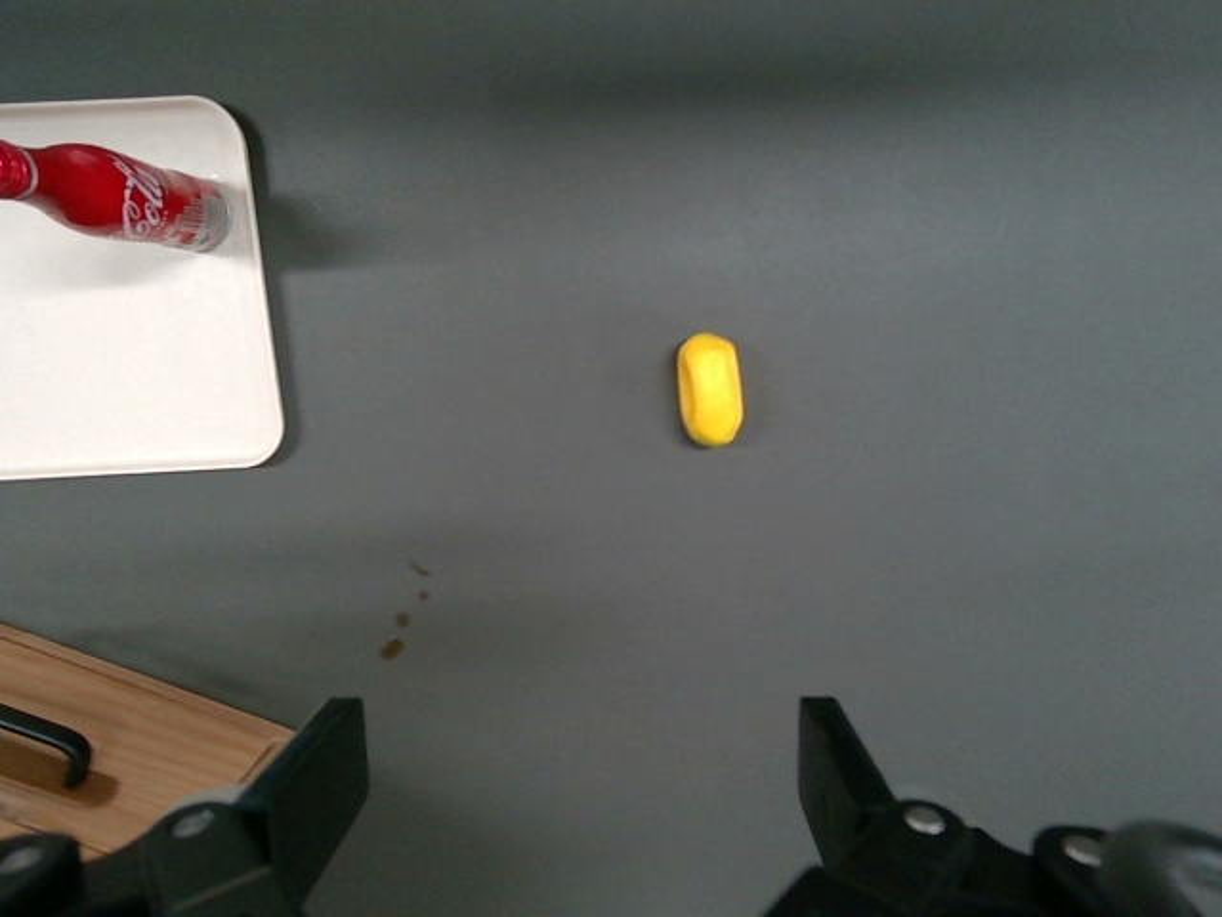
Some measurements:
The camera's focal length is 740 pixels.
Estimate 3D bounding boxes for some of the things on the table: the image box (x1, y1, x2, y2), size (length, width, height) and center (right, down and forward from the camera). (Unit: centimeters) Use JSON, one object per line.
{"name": "yellow soap bar", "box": [676, 332, 743, 447], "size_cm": [8.1, 4.4, 4.8], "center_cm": [7.2, -5.0, 54.3]}

